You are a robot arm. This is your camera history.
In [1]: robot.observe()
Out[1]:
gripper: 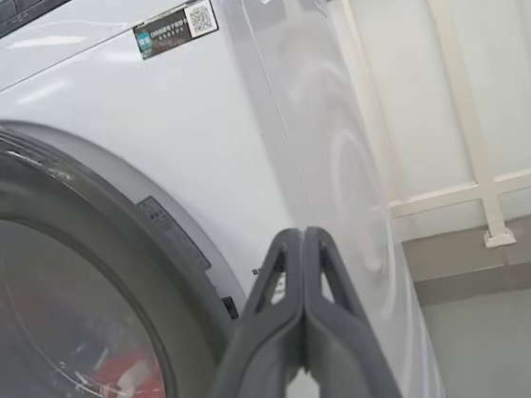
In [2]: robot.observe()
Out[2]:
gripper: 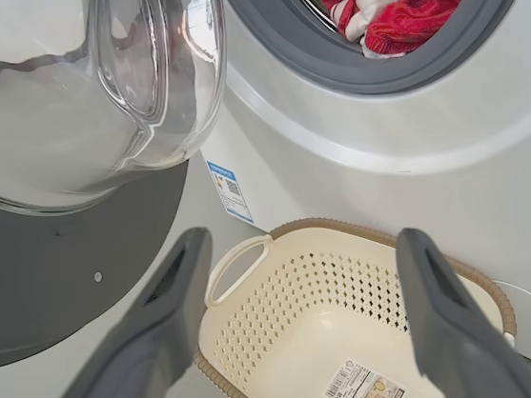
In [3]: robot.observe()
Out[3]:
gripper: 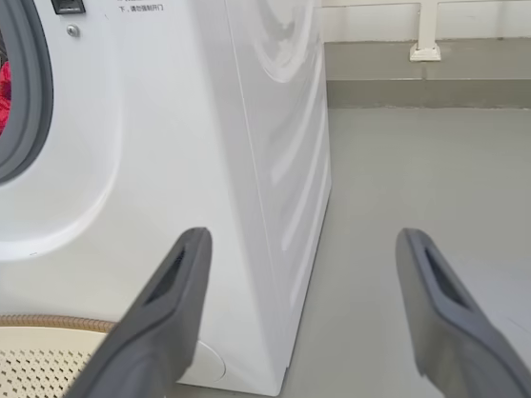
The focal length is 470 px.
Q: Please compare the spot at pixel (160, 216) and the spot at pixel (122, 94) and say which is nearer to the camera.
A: Closer: the spot at pixel (122, 94)
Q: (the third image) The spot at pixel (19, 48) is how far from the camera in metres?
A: Maybe 0.348 m.
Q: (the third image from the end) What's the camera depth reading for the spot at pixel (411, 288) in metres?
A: Close to 0.774 m.
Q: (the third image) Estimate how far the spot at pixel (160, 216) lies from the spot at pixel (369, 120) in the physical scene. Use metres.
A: My estimate is 0.815 m.
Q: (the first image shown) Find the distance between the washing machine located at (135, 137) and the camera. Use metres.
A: Roughly 0.368 m from the viewpoint.
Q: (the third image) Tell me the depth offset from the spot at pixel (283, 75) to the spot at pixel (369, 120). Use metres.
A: It's 0.621 m deeper.
